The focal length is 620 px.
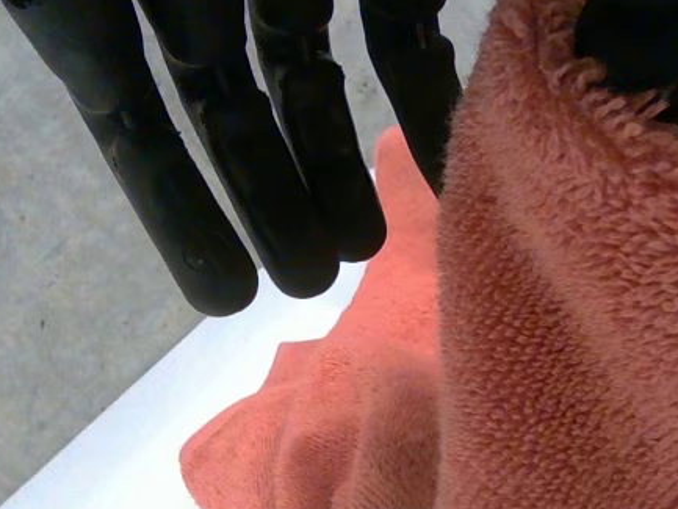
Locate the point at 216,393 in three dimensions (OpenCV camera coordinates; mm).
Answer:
(-90, 104, 455)

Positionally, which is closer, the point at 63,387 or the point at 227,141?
the point at 227,141

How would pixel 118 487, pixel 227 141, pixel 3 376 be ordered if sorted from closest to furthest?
pixel 227 141 < pixel 118 487 < pixel 3 376

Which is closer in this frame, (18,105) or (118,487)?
(118,487)

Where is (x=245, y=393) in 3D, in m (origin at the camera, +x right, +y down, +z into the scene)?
(-0.064, 0.096, 0.421)

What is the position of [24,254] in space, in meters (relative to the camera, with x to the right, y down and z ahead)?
(-0.285, 0.001, 0.578)

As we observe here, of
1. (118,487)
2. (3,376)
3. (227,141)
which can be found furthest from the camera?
(3,376)

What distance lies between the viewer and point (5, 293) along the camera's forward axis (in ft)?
1.880

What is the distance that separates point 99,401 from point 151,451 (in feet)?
0.621

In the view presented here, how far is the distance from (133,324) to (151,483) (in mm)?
246

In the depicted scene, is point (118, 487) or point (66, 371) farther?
point (66, 371)

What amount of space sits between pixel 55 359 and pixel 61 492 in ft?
0.456

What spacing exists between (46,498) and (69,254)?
219 mm

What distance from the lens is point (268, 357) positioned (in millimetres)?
448

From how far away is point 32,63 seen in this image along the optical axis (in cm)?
57.8

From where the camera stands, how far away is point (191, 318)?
2.109 ft

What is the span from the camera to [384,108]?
0.733 metres

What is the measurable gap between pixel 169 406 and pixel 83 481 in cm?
8.6

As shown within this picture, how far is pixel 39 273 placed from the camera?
584mm

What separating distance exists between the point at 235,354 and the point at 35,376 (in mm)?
220

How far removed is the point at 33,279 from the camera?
582 mm

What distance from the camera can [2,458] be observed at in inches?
22.57

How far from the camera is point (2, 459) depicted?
0.573 meters
